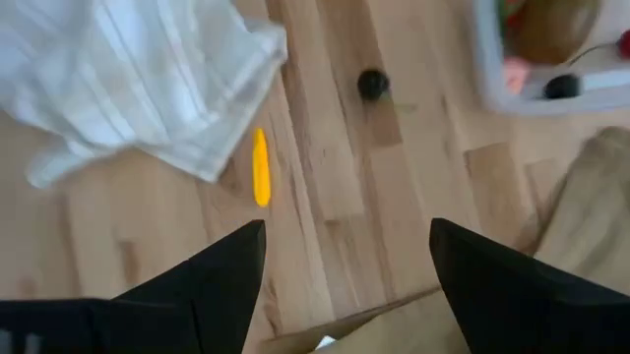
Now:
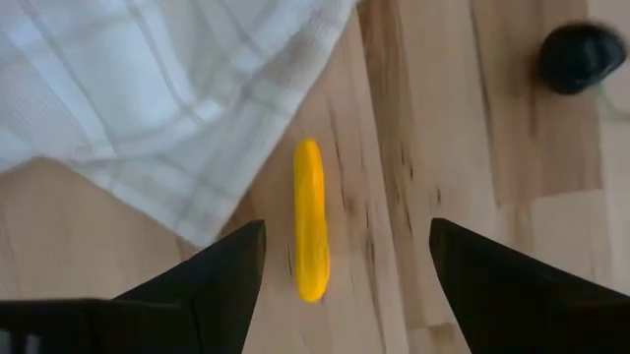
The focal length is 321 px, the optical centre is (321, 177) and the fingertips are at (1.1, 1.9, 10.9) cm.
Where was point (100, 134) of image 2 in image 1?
[162, 127]
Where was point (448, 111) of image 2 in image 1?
[325, 112]
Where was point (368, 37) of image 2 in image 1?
[286, 83]
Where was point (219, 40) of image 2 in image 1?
[216, 85]
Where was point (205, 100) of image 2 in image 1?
[211, 112]
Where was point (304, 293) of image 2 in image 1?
[258, 201]
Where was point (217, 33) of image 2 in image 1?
[215, 82]
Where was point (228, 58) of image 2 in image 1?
[221, 93]
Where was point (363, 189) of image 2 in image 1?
[287, 152]
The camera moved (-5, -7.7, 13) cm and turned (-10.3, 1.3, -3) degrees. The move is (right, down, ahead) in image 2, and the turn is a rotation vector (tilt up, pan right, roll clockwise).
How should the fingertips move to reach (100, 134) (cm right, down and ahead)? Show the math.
In image 1: (162, 127)
Lens distortion: small
Without the rotation = (162, 127) rotated by (10.3, -1.3, 3) degrees = (149, 55)
Parallax in y = 55 - 134 = -79 px
Pixels from centre = 55 - 177 = -122 px
Depth = (focal length * move down - pixels from centre * move ahead) / parallax = (321 * (-7.7) - (-122) * 13) / (-79) = (-2471.7 - (-1586)) / (-79) = -885.7 / (-79) = 11.2 cm
Right of the camera = (x - centre x) * depth / focal length = (100 - 321) * 11.2 / 321 = -7.7 cm
Down from the camera = (y - centre y) * depth / focal length = (134 - 177) * 11.2 / 321 = -1.5 cm
From the fingertips = (right, down, depth) - fingertips = (-7.7, -1.5, 11.2) - (1.1, 1.9, 10.9) = (-8.8, -3.4, 0.3) cm
Between the fingers? no
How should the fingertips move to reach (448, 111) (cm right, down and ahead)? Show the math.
In image 1: (325, 112)
Lens distortion: small
Without the rotation = (325, 112) rotated by (10.3, -1.3, 3) degrees = (323, 49)
Parallax in x = 323 - 448 = -125 px
Pixels from centre = 323 - 321 = 2 px
Depth = (focal length * move right - pixels from centre * move ahead) / parallax = (321 * (-5) - 2 * 13) / (-125) = (-1605 - 26) / (-125) = -1631 / (-125) = 13.0 cm
Right of the camera = (x - centre x) * depth / focal length = (448 - 321) * 13.0 / 321 = 5.1 cm
Down from the camera = (y - centre y) * depth / focal length = (111 - 177) * 13.0 / 321 = -2.7 cm
From the fingertips = (right, down, depth) - fingertips = (5.1, -2.7, 13.0) - (1.1, 1.9, 10.9) = (4.0, -4.6, 2.1) cm
Between the fingers? no
